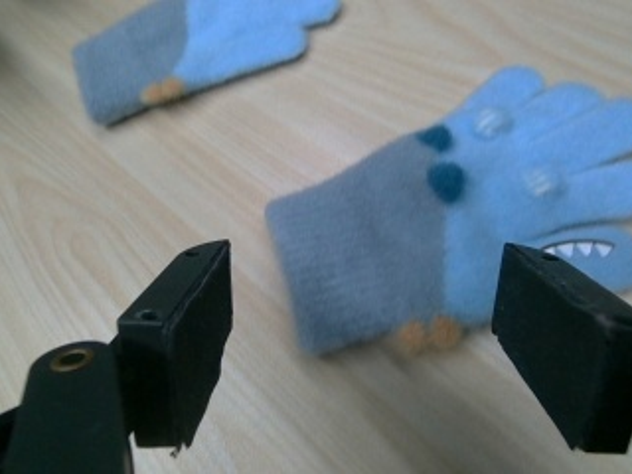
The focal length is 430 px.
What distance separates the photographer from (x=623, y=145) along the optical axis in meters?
0.141

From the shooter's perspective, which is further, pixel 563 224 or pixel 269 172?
pixel 269 172

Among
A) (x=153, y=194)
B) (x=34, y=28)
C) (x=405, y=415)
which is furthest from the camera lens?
(x=34, y=28)

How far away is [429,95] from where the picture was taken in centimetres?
17.4

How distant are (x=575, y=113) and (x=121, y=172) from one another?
0.184m

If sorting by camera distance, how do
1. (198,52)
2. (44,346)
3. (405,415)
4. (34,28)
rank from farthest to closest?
(34,28) → (198,52) → (44,346) → (405,415)

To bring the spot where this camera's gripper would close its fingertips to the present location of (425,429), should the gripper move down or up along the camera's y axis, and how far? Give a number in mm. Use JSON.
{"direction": "down", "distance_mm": 48}

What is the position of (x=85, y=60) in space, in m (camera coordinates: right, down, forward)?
(-0.112, -0.086, 0.209)

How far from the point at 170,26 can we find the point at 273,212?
0.414 ft

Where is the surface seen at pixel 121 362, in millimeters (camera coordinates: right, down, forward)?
(-29, 19, 65)

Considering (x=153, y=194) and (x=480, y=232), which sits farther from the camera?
(x=153, y=194)

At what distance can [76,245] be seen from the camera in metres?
0.180

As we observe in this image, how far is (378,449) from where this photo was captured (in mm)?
121

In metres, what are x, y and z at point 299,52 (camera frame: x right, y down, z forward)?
(-0.008, -0.086, 0.199)

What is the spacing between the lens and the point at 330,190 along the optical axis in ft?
0.484

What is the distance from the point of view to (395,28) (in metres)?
0.196

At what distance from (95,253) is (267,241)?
7.4 centimetres

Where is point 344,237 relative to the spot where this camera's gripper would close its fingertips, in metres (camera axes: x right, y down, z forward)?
(-0.001, -0.006, 0.024)

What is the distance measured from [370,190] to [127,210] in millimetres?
106

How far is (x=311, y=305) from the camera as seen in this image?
13.2 cm

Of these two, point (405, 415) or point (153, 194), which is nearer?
point (405, 415)

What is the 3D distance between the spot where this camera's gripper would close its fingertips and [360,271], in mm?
19

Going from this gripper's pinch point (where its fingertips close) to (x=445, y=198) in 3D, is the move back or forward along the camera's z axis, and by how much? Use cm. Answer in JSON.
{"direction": "forward", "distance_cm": 2.2}

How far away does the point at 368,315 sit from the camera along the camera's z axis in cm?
12.7

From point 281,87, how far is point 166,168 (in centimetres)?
6.3

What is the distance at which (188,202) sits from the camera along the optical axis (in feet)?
0.581

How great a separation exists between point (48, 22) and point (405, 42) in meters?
0.225
